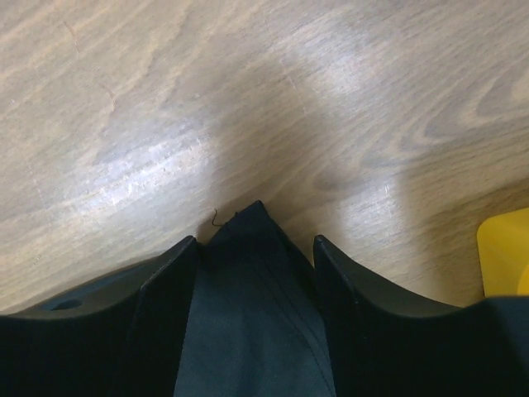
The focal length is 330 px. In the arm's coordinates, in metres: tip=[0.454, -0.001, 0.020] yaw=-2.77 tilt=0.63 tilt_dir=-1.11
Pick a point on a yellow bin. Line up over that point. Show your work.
Yellow bin: at (504, 233)
Spot straight below the gripper: (254, 240)
Offset right in the picture ≈ 0.099 m
Offset up in the picture ≈ 0.012 m
Picture right, in the arm's axes = (cos(yaw), sin(yaw)) = (cos(-2.77), sin(-2.77)) = (-0.932, -0.363)
Picture up, in the arm's axes = (-sin(yaw), cos(yaw)) = (0.363, -0.932)
Move = offset right · picture right + offset up · picture up = 0.099 · (-0.932, -0.363) + 0.012 · (0.363, -0.932) = (-0.088, -0.047) m
Target = tip + move = (0.454, -0.001) + (-0.088, -0.047) = (0.366, -0.048) m
Distance to move = √((-0.088)² + (-0.047)²) = 0.100 m
Lined up before moving (within 0.02 m)? 0.100 ≥ 0.02, so no
